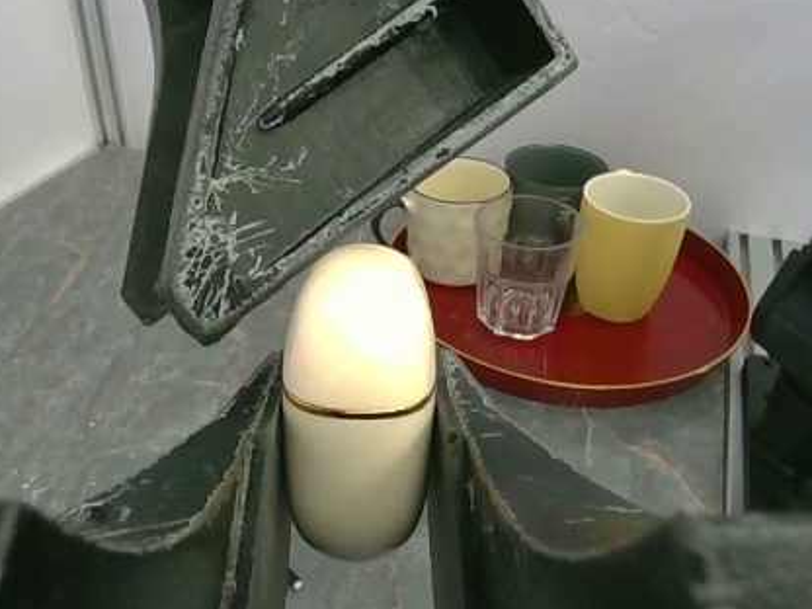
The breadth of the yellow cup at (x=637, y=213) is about 0.072 m.
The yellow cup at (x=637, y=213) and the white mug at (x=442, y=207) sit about 0.154 m from each other.
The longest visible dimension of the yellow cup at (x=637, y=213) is 0.117 m.
